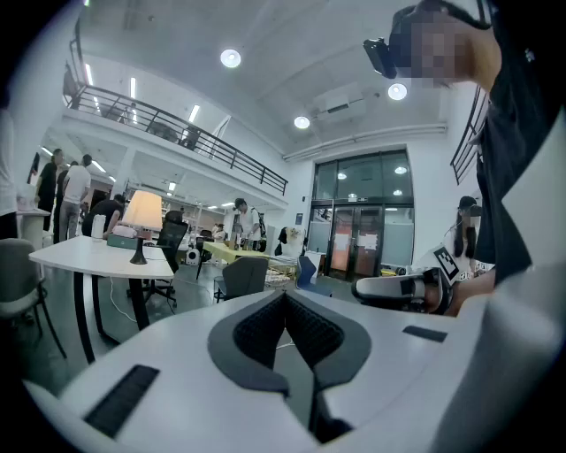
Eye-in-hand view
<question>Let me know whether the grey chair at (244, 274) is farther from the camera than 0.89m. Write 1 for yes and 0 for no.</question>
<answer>1</answer>
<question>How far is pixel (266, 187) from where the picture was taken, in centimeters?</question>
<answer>Depth: 480.7cm.</answer>
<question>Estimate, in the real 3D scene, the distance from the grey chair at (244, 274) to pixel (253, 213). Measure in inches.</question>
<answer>approx 58.8in</answer>
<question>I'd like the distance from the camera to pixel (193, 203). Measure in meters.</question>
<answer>It's roughly 3.217m from the lens.</answer>
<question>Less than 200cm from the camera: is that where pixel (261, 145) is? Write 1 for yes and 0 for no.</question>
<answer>0</answer>
